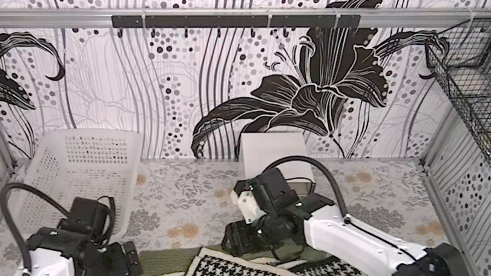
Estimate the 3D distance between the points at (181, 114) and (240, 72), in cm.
19.1
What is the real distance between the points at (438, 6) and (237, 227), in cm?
64.2
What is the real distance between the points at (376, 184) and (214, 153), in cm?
44.8
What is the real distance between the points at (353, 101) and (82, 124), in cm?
71.0
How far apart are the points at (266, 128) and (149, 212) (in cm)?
39.2
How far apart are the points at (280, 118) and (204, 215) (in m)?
0.333
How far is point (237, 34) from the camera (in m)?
0.996
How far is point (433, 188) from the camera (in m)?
1.225
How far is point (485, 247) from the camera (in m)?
1.048
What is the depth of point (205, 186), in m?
1.177
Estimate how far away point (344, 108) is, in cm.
115.1
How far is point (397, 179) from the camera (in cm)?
119.4
